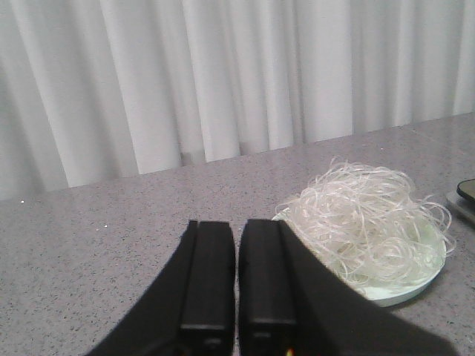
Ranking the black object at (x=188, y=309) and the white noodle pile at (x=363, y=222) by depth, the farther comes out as the white noodle pile.
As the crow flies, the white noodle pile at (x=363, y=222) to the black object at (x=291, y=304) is 28 cm.
